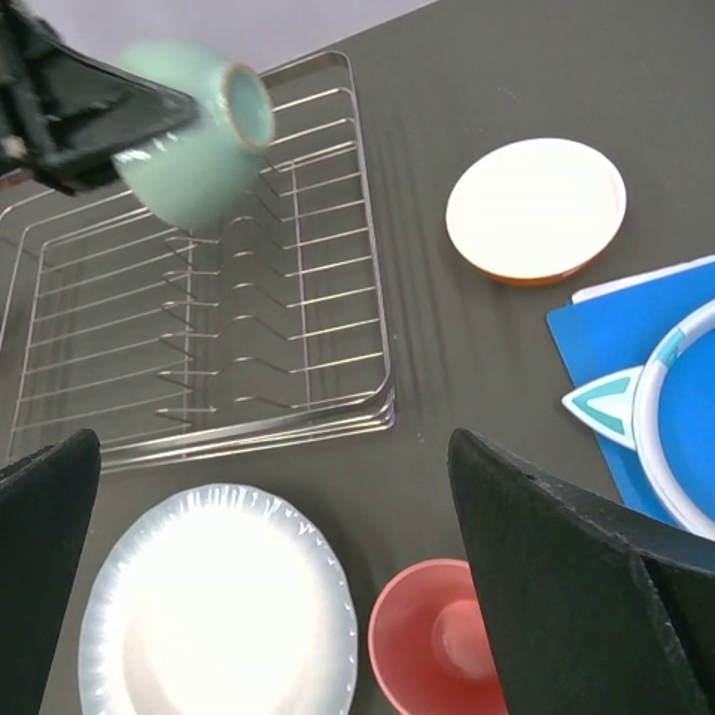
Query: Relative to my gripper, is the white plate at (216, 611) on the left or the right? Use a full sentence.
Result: In the photo, the white plate is found to the left of the gripper.
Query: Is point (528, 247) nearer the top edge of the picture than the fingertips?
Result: Yes.
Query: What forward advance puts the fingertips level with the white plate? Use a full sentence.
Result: Measured along the approach axis, the fingertips are short of the white plate by 0.053 meters.
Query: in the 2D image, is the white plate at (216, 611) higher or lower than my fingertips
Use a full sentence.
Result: In the 2D image, the white plate at (216, 611) appears lower than the fingertips.
